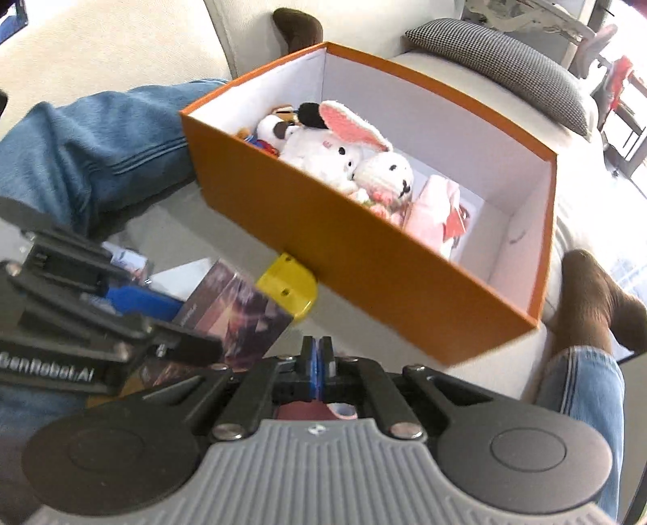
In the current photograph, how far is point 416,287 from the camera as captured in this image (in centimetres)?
17.0

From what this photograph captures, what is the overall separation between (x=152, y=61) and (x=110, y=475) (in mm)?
402

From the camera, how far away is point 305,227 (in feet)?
0.657

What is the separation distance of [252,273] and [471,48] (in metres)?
0.677

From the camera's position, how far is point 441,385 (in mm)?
79

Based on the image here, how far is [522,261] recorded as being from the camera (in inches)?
7.58

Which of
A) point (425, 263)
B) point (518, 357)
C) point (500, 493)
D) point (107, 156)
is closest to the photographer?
point (500, 493)

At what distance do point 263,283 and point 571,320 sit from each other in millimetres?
325

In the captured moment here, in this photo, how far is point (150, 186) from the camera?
247 millimetres

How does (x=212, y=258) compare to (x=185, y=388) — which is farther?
(x=212, y=258)

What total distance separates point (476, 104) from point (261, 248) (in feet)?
0.799

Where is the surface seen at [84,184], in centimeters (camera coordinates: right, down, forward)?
(-18.5, -7.5, 18.3)

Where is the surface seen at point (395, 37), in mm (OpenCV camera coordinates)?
(190, -566, 528)

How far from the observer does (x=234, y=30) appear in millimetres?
299

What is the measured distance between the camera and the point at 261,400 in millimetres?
69

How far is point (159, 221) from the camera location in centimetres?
27.0

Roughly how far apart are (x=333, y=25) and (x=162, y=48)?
316mm

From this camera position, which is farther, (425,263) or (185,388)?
(425,263)

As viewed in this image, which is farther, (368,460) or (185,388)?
(185,388)

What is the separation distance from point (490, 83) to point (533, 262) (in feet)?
1.898

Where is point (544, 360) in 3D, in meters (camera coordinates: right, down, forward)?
(0.227, 0.082, 0.227)

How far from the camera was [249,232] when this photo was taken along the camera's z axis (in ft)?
0.863

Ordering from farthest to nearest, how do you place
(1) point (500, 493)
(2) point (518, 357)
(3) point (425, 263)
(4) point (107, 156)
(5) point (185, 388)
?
(2) point (518, 357), (4) point (107, 156), (3) point (425, 263), (5) point (185, 388), (1) point (500, 493)
